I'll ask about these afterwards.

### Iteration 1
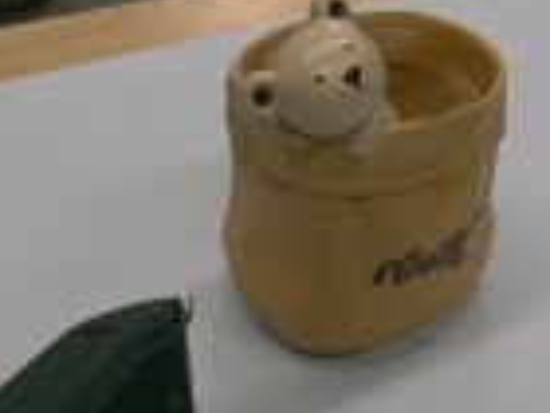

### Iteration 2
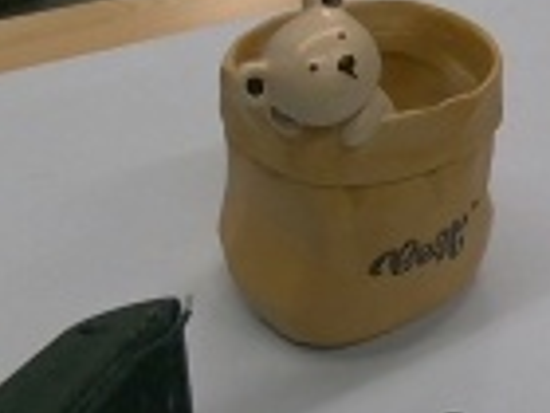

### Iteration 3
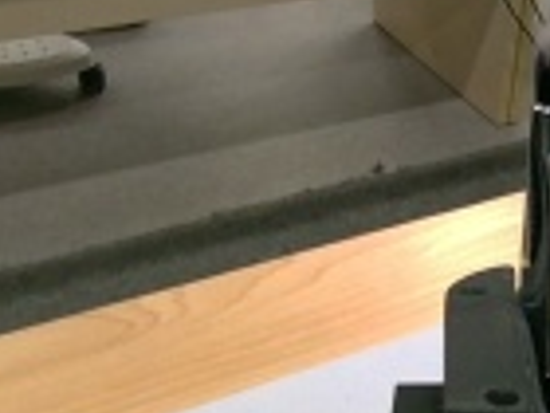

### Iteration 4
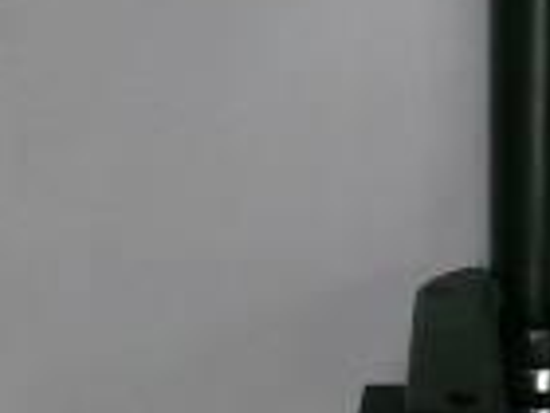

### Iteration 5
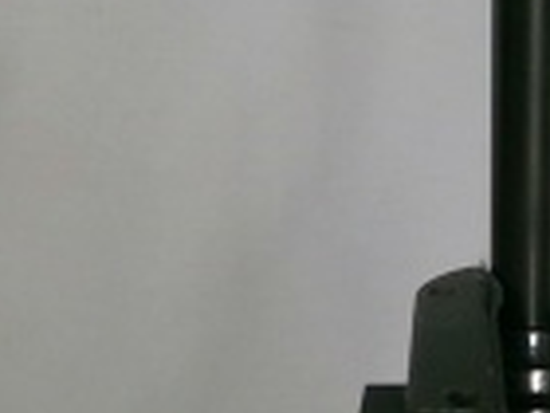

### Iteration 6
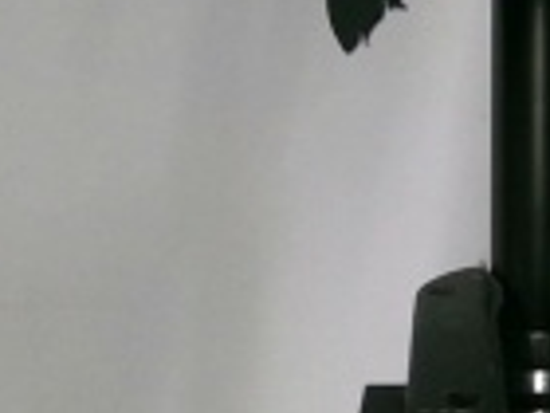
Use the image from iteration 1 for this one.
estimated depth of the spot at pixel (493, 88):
23 cm.
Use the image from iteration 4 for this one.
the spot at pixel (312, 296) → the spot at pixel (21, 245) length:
4 cm.
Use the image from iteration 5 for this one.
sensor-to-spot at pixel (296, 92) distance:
20 cm.
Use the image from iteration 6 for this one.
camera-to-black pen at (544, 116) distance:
9 cm.
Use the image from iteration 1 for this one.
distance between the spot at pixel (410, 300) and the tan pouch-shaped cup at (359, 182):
5 cm.
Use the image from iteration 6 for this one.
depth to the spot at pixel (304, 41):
21 cm.
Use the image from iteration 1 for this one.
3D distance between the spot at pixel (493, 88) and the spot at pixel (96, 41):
29 cm.
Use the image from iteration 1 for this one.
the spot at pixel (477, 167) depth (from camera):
24 cm.
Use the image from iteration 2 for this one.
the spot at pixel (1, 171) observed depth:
34 cm.
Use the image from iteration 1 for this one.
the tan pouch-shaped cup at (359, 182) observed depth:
22 cm.
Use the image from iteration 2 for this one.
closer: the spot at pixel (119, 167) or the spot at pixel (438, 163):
The spot at pixel (438, 163).
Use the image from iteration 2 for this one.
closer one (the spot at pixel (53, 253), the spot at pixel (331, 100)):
The spot at pixel (331, 100).
